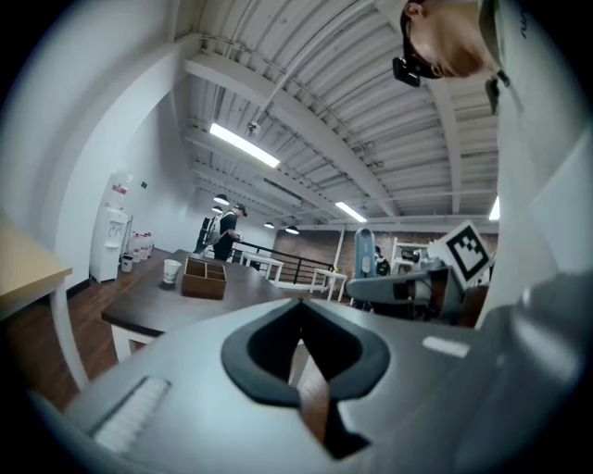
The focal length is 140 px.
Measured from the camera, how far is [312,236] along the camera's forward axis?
558.9 centimetres

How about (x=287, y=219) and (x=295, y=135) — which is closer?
(x=295, y=135)

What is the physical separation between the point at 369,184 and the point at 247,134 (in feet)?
8.436

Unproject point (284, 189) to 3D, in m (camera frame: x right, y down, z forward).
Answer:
(-0.334, -1.307, 3.922)

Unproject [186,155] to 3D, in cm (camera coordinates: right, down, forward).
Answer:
(-280.6, -203.2, 273.6)

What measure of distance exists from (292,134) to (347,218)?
11.086ft

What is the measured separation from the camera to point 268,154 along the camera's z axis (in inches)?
76.27

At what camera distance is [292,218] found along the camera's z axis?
5.479 m

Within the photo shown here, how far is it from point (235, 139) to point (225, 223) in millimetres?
1241

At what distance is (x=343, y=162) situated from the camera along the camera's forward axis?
2.014 meters

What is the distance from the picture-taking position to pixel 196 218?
505.2 cm

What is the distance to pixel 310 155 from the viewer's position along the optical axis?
2509mm

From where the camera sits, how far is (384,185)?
2704 millimetres

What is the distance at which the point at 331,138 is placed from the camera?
1.802 m

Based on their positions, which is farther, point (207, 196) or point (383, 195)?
point (207, 196)

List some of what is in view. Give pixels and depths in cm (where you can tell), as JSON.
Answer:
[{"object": "knife", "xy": [364, 255]}, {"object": "table", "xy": [214, 299], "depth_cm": 50.5}]

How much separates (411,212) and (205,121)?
5464 mm

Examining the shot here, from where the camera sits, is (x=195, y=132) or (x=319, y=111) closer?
(x=319, y=111)
